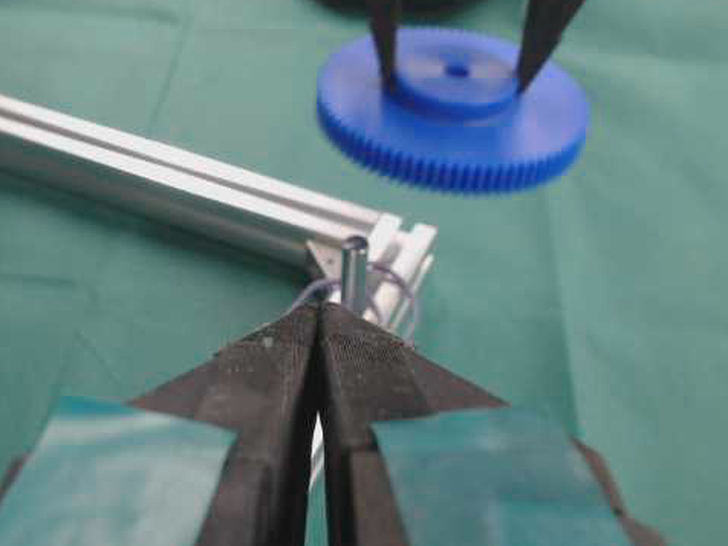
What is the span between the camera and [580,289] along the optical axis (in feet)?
1.354

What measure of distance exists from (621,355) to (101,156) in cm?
22.9

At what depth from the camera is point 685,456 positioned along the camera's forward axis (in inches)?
14.04

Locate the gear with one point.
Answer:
[455,104]

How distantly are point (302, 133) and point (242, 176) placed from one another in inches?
3.04

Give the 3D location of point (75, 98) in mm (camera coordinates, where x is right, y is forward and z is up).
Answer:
(-145, 483, 88)

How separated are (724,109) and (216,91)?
0.855ft

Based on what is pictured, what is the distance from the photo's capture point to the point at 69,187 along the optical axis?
42.8 cm

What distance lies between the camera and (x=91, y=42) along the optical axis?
1.703 feet

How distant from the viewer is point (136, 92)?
491 mm

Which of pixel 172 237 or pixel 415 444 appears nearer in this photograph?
pixel 415 444

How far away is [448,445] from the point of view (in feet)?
0.282

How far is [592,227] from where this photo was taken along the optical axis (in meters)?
0.441

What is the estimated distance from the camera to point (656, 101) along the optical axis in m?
0.514

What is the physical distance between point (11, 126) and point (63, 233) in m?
0.055

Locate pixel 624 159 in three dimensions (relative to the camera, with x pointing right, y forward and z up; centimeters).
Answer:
(12.5, 47.8, 5.4)

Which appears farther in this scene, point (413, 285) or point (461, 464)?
point (413, 285)
